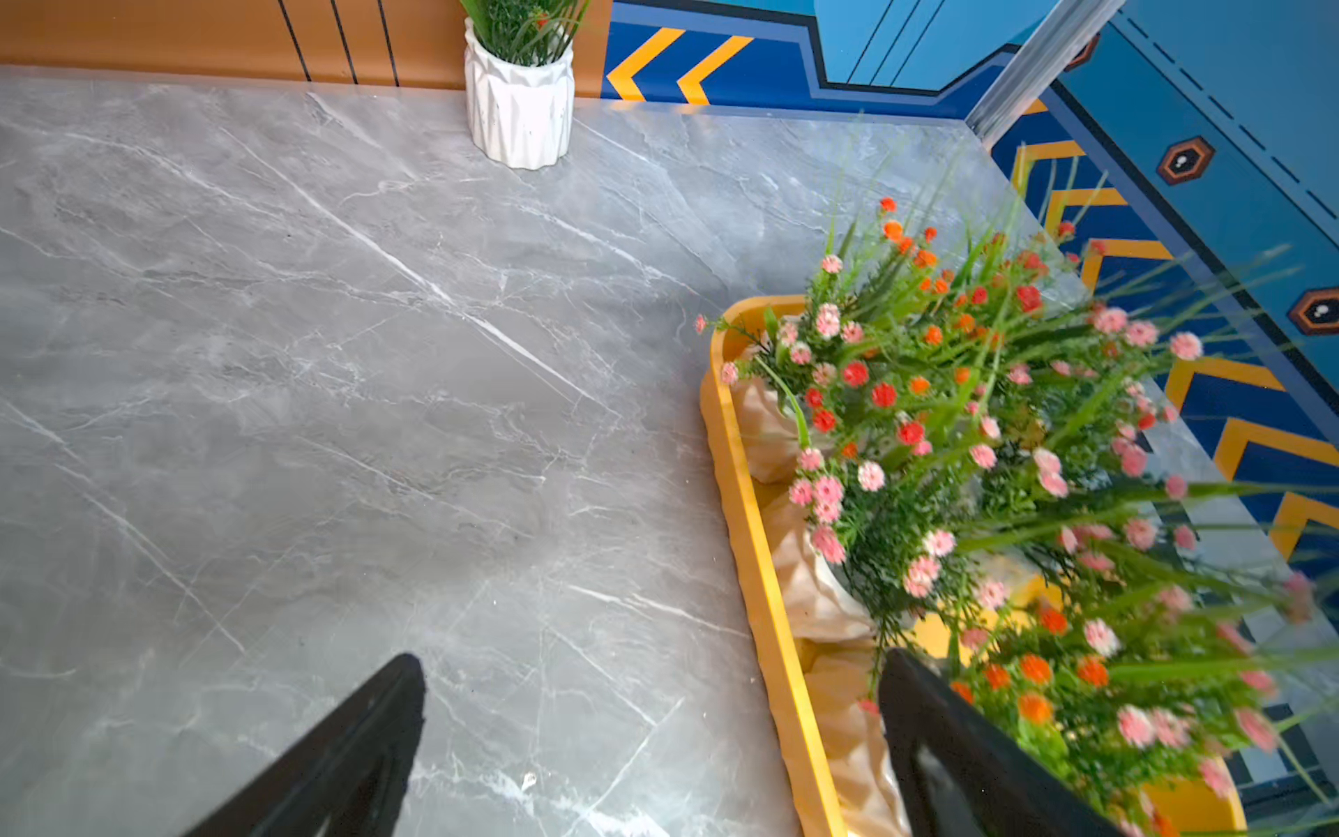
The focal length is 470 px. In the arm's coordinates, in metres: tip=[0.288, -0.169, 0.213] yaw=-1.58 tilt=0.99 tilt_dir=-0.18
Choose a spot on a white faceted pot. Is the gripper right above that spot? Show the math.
White faceted pot: pixel (518, 100)
Going straight down, the gripper lands at: (563, 681)
Gap right in the image ≈ -0.075 m
Gap up in the image ≈ 0.375 m
Image right, in the arm's axes = (cos(yaw), sin(yaw)) = (cos(-1.58), sin(-1.58)) = (-0.009, -1.000)
Image up, in the arm's axes = (-sin(yaw), cos(yaw)) = (1.000, -0.009)
Move = gap right × image right + gap up × image up = -0.075 × (-0.009, -1.000) + 0.375 × (1.000, -0.009) = (0.376, 0.072) m
Goal = tip + move = (0.288, -0.169) + (0.376, 0.072) = (0.664, -0.097) m
Length of the move = √(0.376² + 0.072²) = 0.383 m
Lined up (within 0.02 m)? 0.383 ≥ 0.02, so no
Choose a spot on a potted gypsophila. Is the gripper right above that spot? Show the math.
Potted gypsophila: pixel (518, 33)
Going straight down, the gripper lands at: (563, 681)
Gap right in the image ≈ -0.076 m
Gap up in the image ≈ 0.379 m
Image right, in the arm's axes = (cos(yaw), sin(yaw)) = (cos(-1.58), sin(-1.58)) = (-0.009, -1.000)
Image up, in the arm's axes = (-sin(yaw), cos(yaw)) = (1.000, -0.009)
Move = gap right × image right + gap up × image up = -0.076 × (-0.009, -1.000) + 0.379 × (1.000, -0.009) = (0.380, 0.073) m
Goal = tip + move = (0.288, -0.169) + (0.380, 0.073) = (0.668, -0.096) m
Length of the move = √(0.380² + 0.073²) = 0.387 m
Lined up (within 0.02 m)? 0.387 ≥ 0.02, so no
